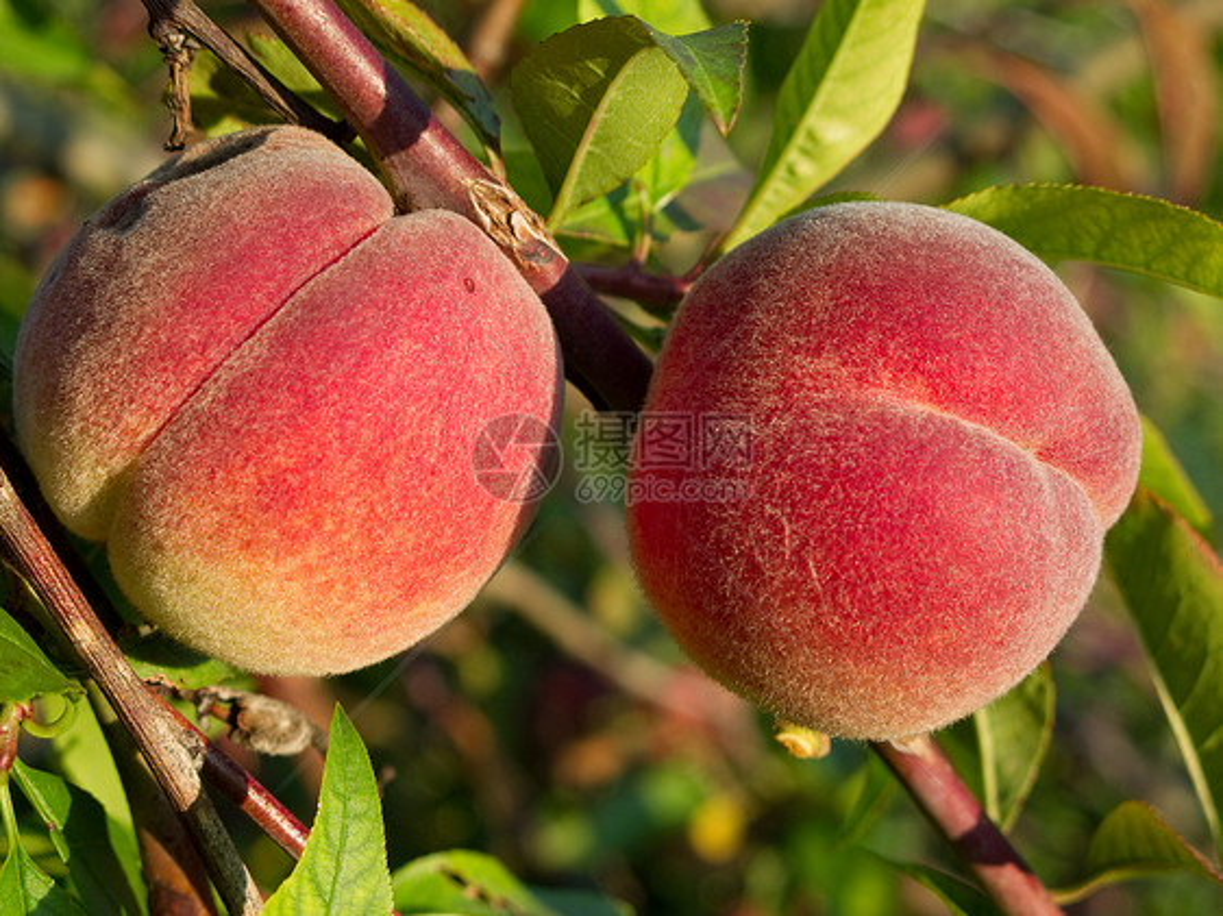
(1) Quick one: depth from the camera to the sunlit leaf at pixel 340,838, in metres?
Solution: 0.216 m
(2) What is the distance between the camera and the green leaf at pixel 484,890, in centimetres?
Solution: 30.7 cm
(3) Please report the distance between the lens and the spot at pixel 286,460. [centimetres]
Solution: 21.7 cm
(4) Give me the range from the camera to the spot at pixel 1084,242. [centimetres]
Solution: 26.9 cm
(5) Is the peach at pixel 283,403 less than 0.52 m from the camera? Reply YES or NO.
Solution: YES
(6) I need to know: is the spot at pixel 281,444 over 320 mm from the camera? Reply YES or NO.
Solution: NO
